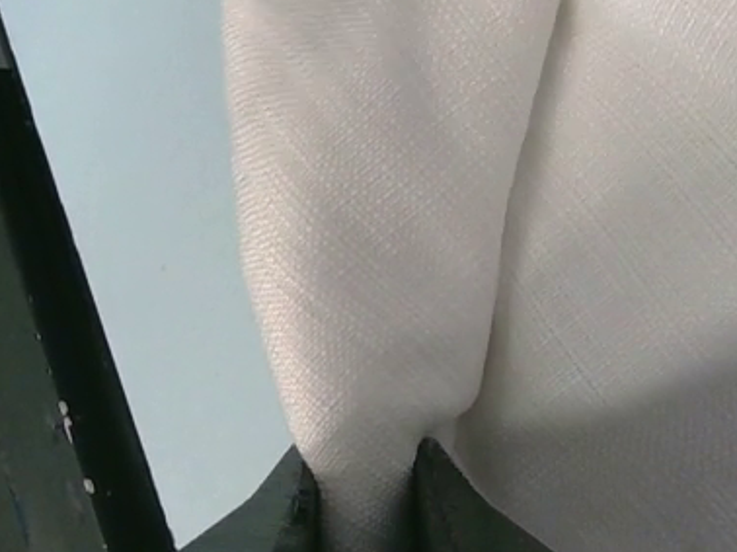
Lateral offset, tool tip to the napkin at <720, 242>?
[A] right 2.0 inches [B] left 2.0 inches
A
